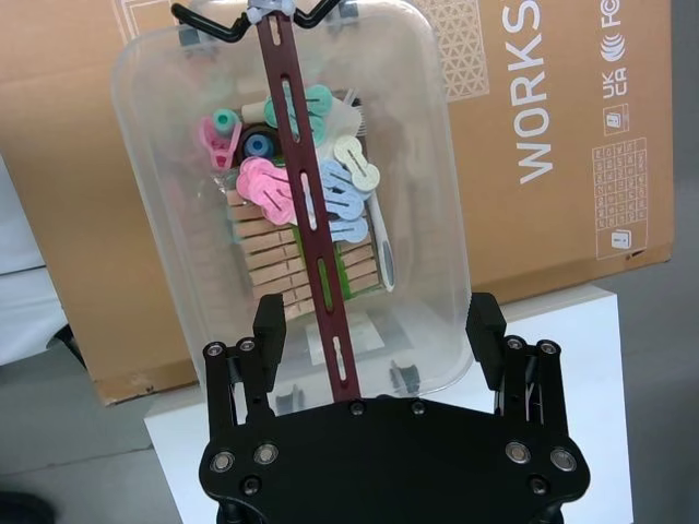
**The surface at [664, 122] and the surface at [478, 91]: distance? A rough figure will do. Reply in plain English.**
Around 21 cm, point to point.

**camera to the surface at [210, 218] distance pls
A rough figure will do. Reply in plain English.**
It's 40 cm away.

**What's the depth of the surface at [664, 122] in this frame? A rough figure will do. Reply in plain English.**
It's roughly 45 cm from the lens.

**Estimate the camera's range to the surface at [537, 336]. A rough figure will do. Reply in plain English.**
It's about 45 cm away.

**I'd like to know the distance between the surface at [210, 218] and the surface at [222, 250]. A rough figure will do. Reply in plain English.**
That's roughly 3 cm.

